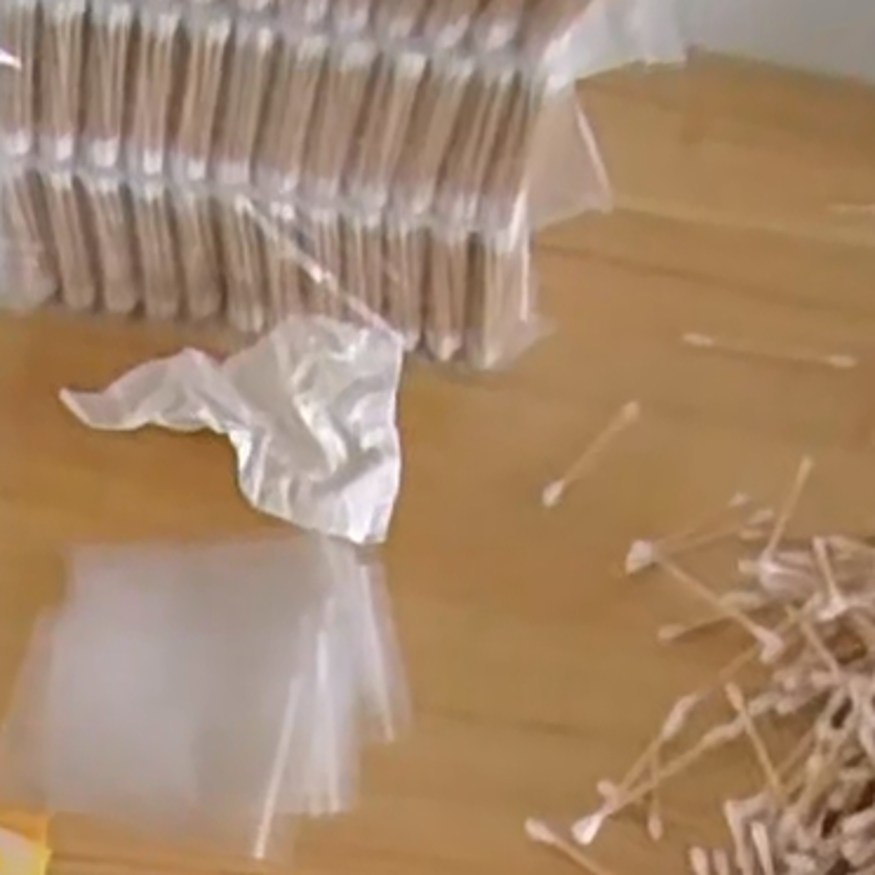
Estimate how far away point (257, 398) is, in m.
0.655
